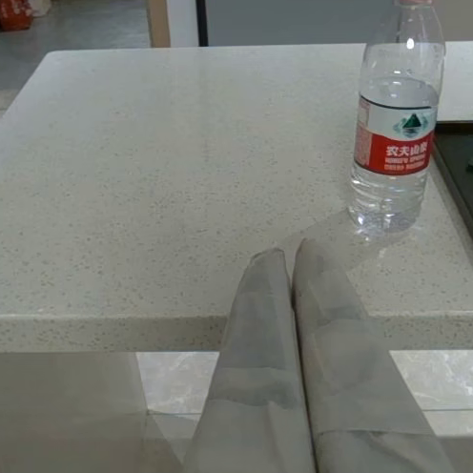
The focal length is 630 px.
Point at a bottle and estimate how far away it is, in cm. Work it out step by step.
Position in the image: (403, 54)
Edge pixels: (359, 92), (438, 101)
Span in pixels = sqrt((438 - 359)^2 + (101 - 92)^2) = 80 px
Physical span ≈ 6.0 cm
Distance = focal length * physical span / span in pixels = 630 * 6.0 / 80 = 47.2 cm
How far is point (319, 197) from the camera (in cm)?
60.1
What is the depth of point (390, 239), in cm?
54.5
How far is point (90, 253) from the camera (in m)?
0.535
